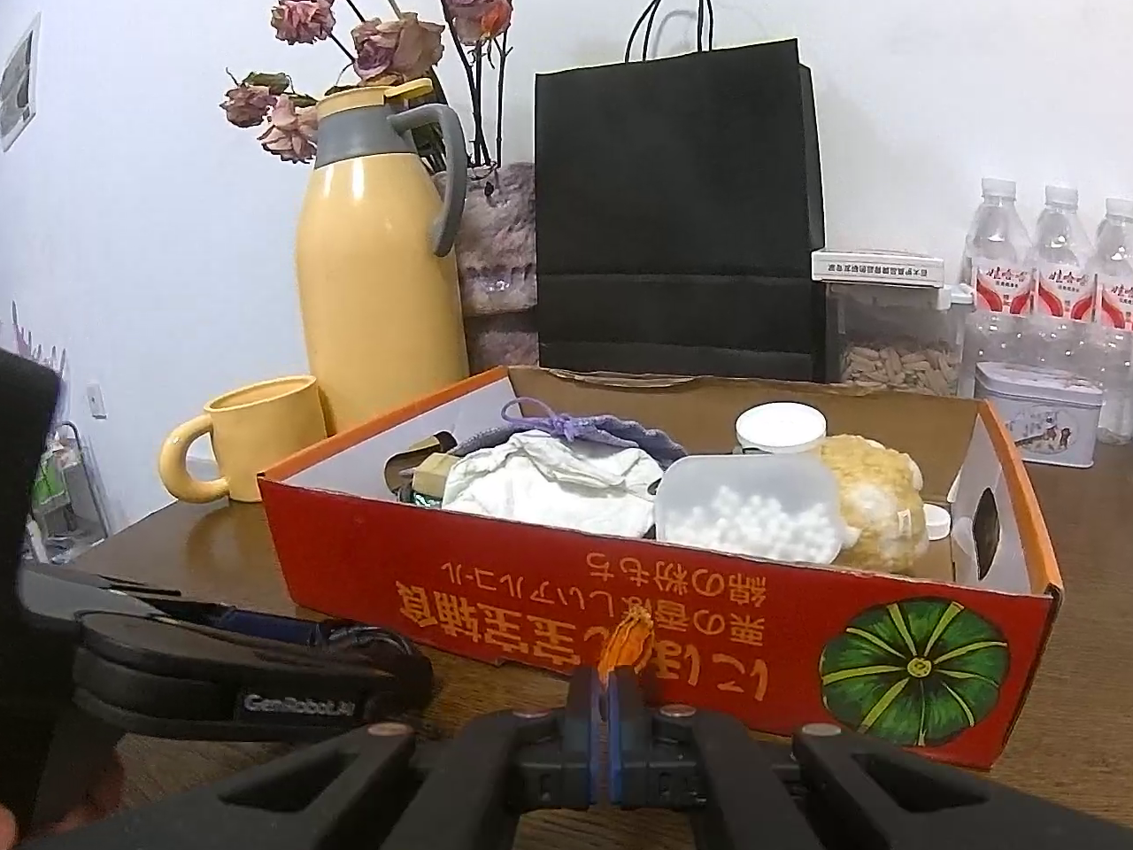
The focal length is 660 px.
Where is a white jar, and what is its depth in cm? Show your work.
Position in the image: (781, 429)
Edge pixels: (735, 428), (826, 428)
Apparent size = 826 - 735 = 91 px
Actual size ~ 4.2 cm
Depth = focal length * actual size / apparent size = 660 * 4.2 / 91 = 30.5 cm
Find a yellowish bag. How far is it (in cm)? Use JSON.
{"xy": [874, 496], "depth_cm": 25.2}
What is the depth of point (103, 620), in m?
0.130
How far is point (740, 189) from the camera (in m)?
0.479
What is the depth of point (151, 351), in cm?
108.1
